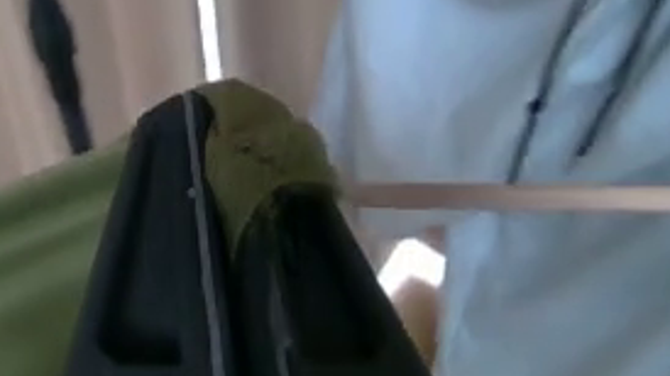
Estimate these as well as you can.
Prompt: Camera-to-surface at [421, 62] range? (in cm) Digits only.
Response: 72.2

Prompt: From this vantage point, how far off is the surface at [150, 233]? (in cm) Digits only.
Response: 9.9

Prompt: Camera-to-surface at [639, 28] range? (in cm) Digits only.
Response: 50.0

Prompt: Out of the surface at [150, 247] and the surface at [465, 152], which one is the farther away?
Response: surface at [465, 152]

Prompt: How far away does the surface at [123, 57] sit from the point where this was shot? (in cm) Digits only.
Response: 98.3

